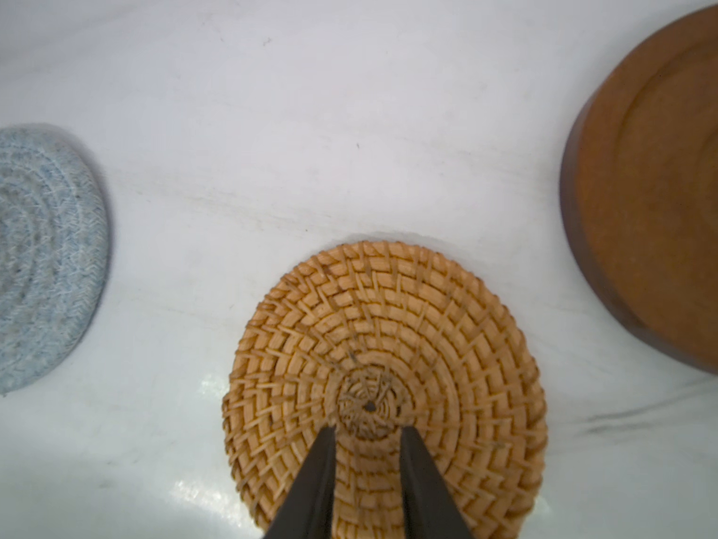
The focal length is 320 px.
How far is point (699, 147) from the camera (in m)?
0.10
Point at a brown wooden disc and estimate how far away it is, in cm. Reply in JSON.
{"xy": [695, 163], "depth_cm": 9.8}
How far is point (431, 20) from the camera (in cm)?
12.2
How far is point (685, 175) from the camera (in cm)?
9.8
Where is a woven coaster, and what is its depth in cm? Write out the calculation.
Pixel: (14, 205)
Edge pixels: (16, 127), (16, 388)
Apparent size = 388 - 127 = 261 px
Actual size ≈ 10.5 cm
Distance = focal length × actual size / apparent size = 320 × 10.5 / 261 = 12.9 cm
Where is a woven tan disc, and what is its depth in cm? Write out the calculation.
Pixel: (381, 342)
Edge pixels: (223, 403), (544, 403)
Apparent size = 544 - 223 = 321 px
Actual size ≈ 10.4 cm
Distance = focal length × actual size / apparent size = 320 × 10.4 / 321 = 10.4 cm
